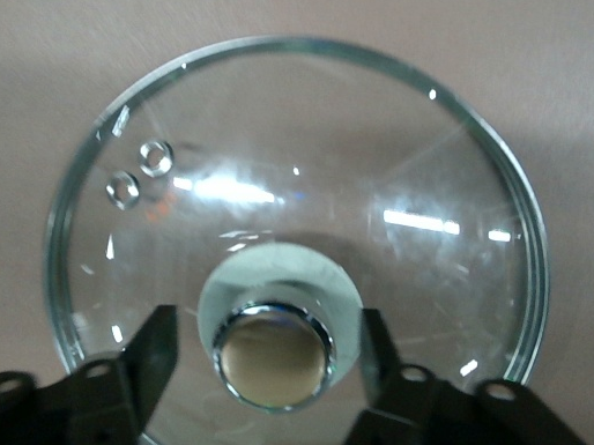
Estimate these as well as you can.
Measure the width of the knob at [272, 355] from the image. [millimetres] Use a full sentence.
Side to side, the width of the knob at [272, 355] is about 36 millimetres.
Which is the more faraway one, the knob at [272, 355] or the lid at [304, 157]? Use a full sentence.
Between the knob at [272, 355] and the lid at [304, 157], the one lying at greater depth is the lid.
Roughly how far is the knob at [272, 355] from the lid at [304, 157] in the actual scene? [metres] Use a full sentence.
A straight line from the knob at [272, 355] to the lid at [304, 157] would be 0.09 metres long.
